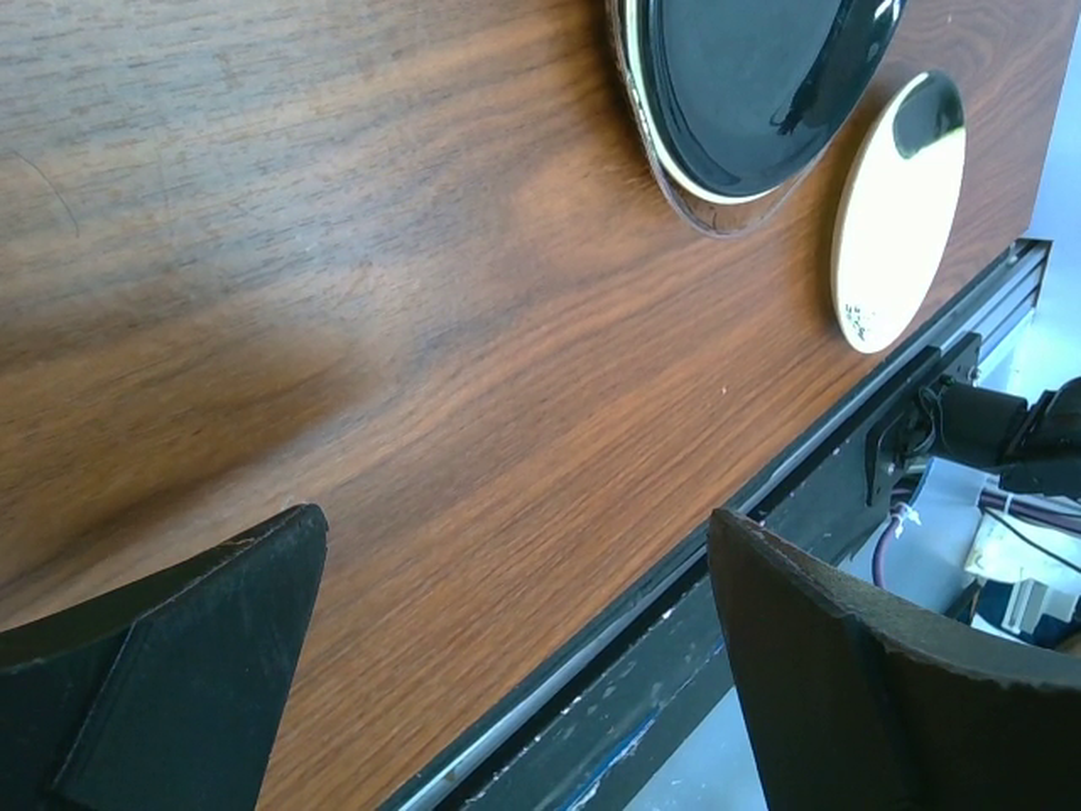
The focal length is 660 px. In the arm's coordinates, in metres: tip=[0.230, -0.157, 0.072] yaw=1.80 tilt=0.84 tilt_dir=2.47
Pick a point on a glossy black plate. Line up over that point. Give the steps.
Glossy black plate: at (749, 83)
Where the gripper would land: (377, 435)
Gap right in the image ≈ 0.142 m
Gap up in the image ≈ 0.102 m
Image right, in the arm's axes = (cos(yaw), sin(yaw)) = (cos(1.80), sin(1.80)) = (-0.227, 0.974)
Image up, in the arm's axes = (-sin(yaw), cos(yaw)) = (-0.974, -0.227)
Move = gap right · image right + gap up · image up = 0.142 · (-0.227, 0.974) + 0.102 · (-0.974, -0.227) = (-0.132, 0.115) m
Goal = tip + move = (0.230, -0.157) + (-0.132, 0.115) = (0.098, -0.042) m
Distance to move = √((-0.132)² + 0.115²) = 0.175 m
Already lined up (within 0.02 m)? 0.175 ≥ 0.02, so no
